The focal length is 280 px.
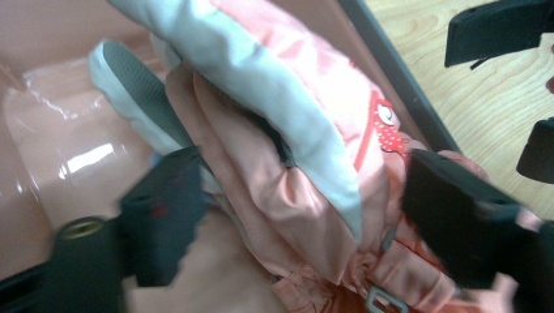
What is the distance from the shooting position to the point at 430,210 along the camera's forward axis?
0.257 feet

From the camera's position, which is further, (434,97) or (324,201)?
(434,97)

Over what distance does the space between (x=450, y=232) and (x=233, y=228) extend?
12.6cm

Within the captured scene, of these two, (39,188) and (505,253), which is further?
(39,188)

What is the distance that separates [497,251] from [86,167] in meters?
0.18

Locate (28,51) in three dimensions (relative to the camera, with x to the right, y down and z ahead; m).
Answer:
(-0.132, -0.056, 0.150)

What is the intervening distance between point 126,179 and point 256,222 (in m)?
0.10

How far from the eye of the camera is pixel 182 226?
0.249 ft

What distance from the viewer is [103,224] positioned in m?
0.06

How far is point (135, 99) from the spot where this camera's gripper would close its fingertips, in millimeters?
75

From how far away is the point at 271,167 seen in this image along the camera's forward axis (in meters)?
0.09

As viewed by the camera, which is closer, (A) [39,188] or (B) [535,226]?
(B) [535,226]

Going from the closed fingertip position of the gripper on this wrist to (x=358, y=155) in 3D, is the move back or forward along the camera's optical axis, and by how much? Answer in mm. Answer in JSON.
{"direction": "back", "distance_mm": 23}

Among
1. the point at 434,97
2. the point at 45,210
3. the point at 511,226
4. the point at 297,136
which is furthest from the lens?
the point at 434,97

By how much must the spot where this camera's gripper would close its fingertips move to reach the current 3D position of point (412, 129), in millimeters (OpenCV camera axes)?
(61, -21, 35)

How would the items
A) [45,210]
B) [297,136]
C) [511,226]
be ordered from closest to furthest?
[511,226] < [297,136] < [45,210]

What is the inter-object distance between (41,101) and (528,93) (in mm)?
516

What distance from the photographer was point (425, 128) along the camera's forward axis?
0.14 meters

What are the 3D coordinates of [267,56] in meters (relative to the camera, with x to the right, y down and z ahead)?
(-0.002, -0.027, 0.078)

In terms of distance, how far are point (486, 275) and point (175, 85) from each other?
105mm

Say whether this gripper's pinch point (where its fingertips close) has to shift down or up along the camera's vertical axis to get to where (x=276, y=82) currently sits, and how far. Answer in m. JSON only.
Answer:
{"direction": "up", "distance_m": 0.027}

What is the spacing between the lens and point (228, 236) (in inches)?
6.73

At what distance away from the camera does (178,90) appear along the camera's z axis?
0.325 ft

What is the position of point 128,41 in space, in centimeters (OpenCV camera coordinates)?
(-9.4, -7.4, 18.0)

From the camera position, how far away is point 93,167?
15.8cm

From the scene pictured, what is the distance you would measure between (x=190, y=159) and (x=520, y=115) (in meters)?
0.42

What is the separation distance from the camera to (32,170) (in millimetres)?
147
